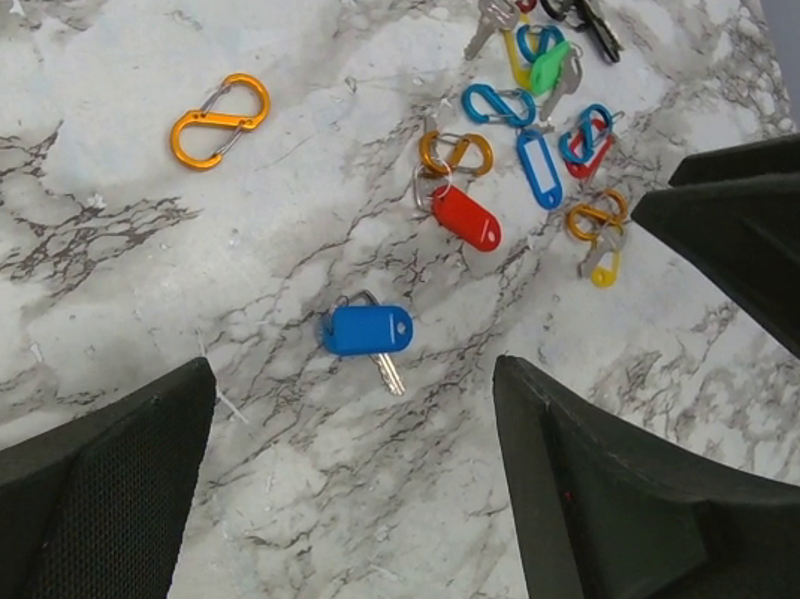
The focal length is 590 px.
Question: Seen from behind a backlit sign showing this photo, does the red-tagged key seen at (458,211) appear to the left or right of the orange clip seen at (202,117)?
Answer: left

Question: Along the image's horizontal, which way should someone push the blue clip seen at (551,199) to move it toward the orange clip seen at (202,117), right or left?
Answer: left

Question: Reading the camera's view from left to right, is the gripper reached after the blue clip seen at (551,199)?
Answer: no

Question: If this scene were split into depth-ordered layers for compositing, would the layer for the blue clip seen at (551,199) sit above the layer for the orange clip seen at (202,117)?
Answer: no

